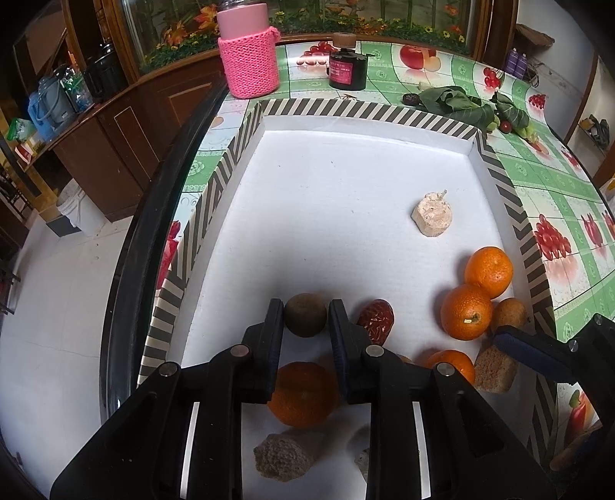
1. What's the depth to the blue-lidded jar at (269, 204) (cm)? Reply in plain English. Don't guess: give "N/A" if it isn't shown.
N/A
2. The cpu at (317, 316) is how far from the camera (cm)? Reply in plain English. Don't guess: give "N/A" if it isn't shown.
N/A
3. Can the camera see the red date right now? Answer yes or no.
Yes.
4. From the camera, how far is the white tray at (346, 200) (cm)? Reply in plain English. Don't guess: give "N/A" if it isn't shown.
The estimated depth of the white tray at (346, 200) from the camera is 16.6cm.
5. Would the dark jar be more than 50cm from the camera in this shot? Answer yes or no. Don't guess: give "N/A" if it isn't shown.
No.
